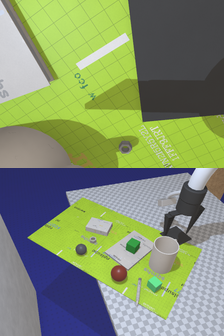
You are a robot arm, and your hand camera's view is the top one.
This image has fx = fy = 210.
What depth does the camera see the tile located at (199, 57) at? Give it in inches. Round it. 6 in.
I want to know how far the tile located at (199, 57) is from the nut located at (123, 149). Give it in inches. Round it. 4 in.
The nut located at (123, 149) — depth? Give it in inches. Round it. 7 in.
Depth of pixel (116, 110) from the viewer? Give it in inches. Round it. 7 in.
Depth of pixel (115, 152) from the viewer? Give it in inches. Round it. 7 in.
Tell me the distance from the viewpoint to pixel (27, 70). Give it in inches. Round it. 6 in.
